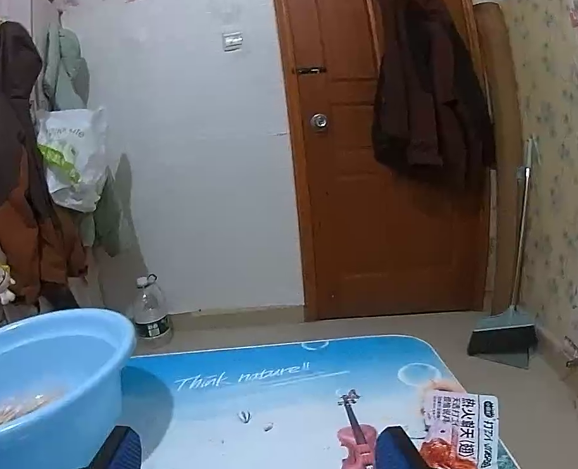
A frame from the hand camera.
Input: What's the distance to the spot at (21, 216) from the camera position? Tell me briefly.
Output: The spot at (21, 216) sits 1.00m from the camera.
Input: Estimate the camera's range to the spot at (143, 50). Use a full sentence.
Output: Seen from the camera, the spot at (143, 50) lies at a depth of 1.53m.
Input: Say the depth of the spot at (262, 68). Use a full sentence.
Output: The range from the camera to the spot at (262, 68) is 1.56m.
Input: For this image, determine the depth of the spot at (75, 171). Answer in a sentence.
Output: The distance between the camera and the spot at (75, 171) comes out to 1.12m.
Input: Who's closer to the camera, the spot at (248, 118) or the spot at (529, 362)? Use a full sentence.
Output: Between the spot at (248, 118) and the spot at (529, 362), the one closer to the camera is the spot at (529, 362).
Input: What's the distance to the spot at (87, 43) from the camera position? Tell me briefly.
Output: Measured from the camera, the spot at (87, 43) is 1.50m away.
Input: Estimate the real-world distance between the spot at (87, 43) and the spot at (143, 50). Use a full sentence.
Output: The distance from the spot at (87, 43) to the spot at (143, 50) is 0.30m.
